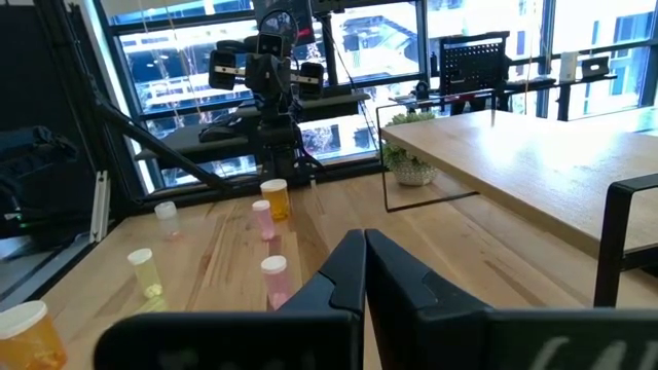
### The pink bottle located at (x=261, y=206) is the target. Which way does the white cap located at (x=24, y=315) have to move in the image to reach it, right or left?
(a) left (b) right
b

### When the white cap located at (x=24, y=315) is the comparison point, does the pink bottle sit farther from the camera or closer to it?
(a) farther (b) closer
a

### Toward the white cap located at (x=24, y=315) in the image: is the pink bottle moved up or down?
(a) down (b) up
a

